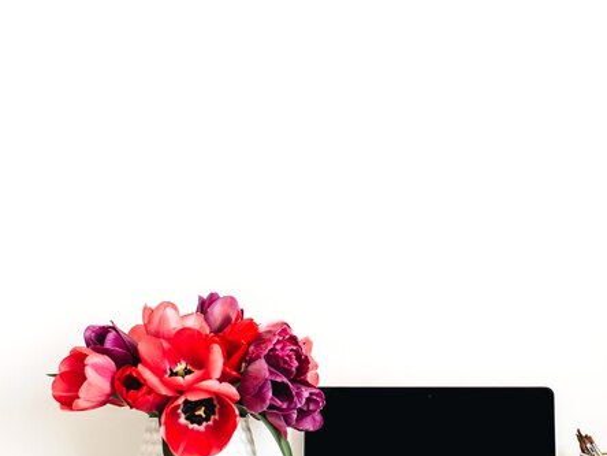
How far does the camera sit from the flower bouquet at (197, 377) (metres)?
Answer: 1.60
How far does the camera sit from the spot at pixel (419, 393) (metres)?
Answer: 1.78
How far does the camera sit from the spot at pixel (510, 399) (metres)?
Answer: 1.77
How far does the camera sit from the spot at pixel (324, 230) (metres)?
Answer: 1.84
